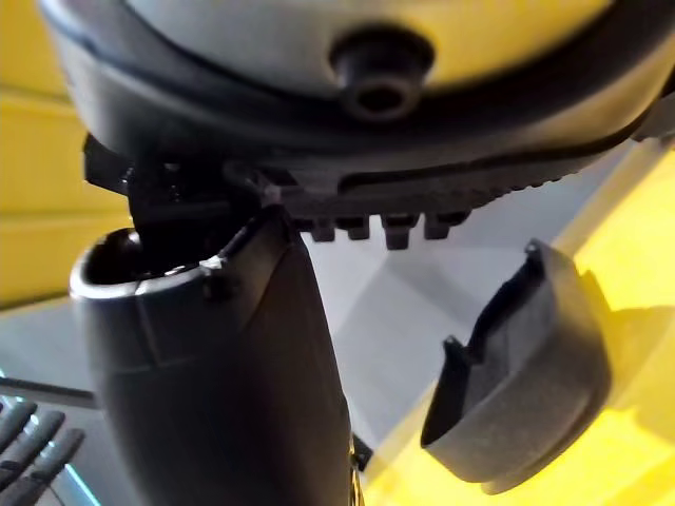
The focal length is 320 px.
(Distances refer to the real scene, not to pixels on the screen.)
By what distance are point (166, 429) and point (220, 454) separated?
1.1cm

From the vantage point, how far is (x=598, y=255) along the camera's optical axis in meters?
0.20

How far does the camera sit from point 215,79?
0.05m

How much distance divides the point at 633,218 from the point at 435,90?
0.21 m

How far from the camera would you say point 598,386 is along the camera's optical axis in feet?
0.43

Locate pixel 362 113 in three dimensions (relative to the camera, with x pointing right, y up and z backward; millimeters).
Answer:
(3, 24, -52)

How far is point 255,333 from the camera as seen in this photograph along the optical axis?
0.197 feet

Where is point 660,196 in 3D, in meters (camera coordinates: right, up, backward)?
(0.182, 0.035, -0.179)

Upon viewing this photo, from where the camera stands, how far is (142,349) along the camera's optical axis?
0.175 ft

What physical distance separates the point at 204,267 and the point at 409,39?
0.157 feet

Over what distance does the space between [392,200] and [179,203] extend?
47mm

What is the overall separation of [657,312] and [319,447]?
152 millimetres

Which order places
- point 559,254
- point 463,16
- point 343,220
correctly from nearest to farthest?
point 463,16, point 343,220, point 559,254

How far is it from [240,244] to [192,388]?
2.7 cm

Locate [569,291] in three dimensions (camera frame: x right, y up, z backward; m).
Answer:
(0.089, -0.013, -0.126)

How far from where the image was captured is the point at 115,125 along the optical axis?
58mm

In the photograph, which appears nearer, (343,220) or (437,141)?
(437,141)

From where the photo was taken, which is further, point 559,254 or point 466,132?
point 559,254

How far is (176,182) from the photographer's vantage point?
0.07m

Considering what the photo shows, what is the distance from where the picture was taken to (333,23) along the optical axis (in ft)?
0.18

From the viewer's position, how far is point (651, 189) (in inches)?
7.61

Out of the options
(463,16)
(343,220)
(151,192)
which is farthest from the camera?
(343,220)

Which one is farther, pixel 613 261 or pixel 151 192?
pixel 613 261
